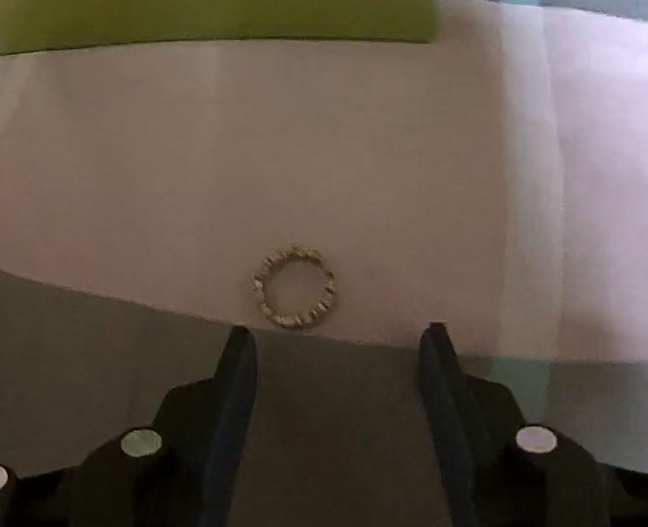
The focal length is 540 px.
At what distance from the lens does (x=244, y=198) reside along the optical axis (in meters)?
0.155

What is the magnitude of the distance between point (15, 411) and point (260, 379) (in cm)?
7.7

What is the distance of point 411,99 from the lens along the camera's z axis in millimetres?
161

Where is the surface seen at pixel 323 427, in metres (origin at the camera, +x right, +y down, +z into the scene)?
(0.000, 0.040, 0.125)

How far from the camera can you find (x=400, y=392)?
12.6 cm

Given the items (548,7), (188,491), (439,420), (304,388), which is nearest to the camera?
(188,491)

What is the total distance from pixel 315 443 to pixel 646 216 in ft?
0.360

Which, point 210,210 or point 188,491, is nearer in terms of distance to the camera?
point 188,491

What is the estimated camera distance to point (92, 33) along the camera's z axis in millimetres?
188

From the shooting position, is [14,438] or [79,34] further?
[79,34]

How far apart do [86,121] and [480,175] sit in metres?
0.139

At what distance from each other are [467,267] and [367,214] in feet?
0.102

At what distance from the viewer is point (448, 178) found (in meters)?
0.148

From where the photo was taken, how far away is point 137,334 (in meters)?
0.142

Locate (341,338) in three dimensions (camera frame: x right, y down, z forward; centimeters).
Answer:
(0.4, 1.9, 13.4)

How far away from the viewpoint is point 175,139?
0.552ft

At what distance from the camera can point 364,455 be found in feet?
0.397

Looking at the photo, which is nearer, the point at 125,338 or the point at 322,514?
the point at 322,514

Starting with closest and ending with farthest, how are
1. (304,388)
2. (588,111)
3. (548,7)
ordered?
1. (304,388)
2. (588,111)
3. (548,7)

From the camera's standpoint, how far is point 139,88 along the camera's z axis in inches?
7.15

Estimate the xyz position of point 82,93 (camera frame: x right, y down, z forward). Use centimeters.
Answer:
(-9.5, -6.4, 18.6)

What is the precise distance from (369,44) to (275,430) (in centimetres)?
12.9

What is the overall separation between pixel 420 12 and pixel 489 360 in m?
0.109
